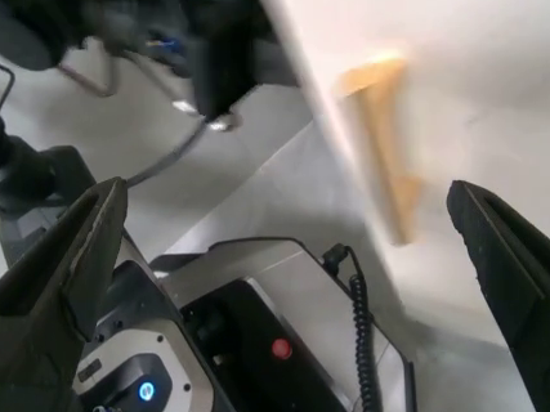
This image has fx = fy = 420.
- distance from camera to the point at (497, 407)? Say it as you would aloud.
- twenty-six inches
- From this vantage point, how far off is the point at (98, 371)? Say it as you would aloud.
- eighteen inches
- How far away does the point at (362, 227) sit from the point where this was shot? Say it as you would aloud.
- thirty-four inches
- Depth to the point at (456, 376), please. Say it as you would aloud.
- twenty-seven inches
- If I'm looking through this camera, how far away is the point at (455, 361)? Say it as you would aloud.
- twenty-eight inches
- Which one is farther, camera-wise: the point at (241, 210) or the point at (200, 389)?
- the point at (241, 210)
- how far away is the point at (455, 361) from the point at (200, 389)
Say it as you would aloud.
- eighteen inches
